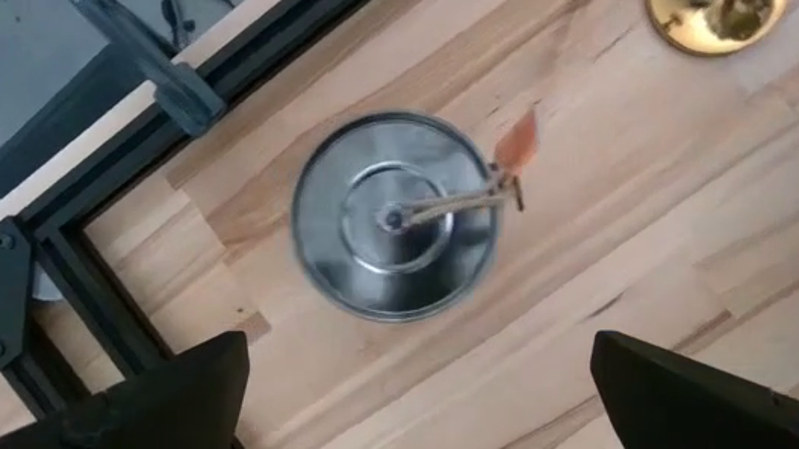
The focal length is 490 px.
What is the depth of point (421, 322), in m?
0.267
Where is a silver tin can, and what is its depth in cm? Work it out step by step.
Pixel: (395, 159)
Opposite edges: (394, 112), (394, 321)
Size in pixels = 321 - 112 = 209 px
Physical size: about 7.6 cm
Distance from the camera = focal length * physical size / size in pixels = 490 * 7.6 / 209 = 17.8 cm
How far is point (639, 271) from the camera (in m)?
0.257
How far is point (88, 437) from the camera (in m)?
0.063
